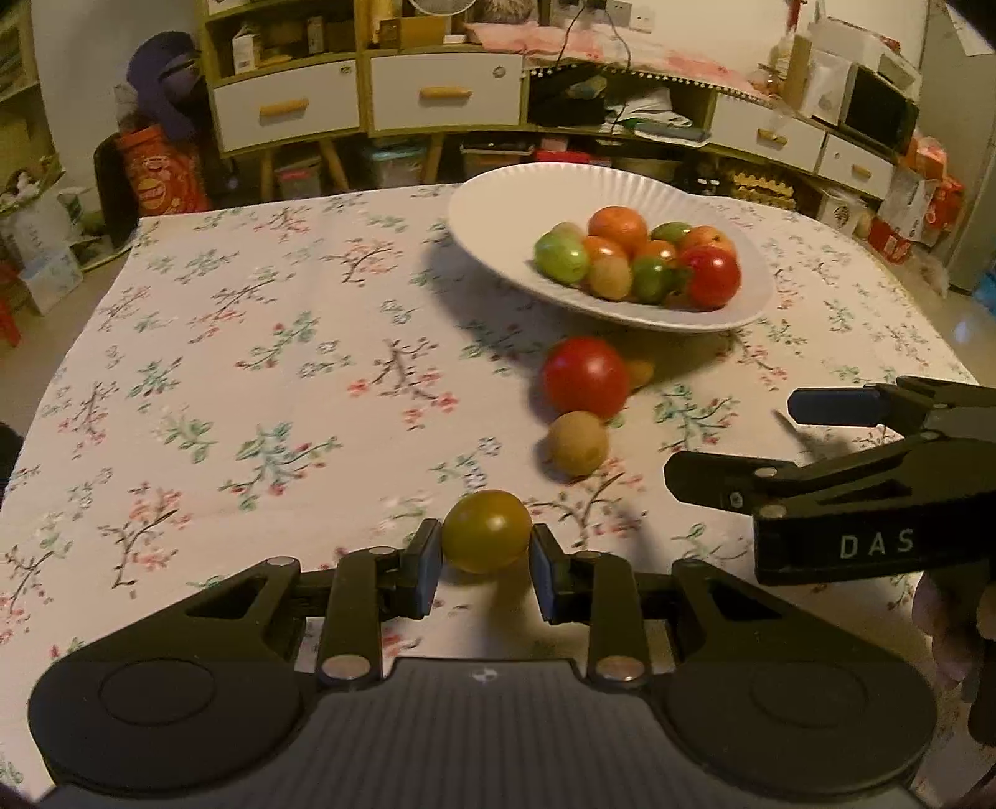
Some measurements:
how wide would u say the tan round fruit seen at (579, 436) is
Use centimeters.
2.5
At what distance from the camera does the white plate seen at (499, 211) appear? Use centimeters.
28.3
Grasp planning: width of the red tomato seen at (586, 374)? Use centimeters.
3.8
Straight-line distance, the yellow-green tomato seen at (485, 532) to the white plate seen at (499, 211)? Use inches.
8.9
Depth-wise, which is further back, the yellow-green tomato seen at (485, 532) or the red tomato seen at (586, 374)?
red tomato
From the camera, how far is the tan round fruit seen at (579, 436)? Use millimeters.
181
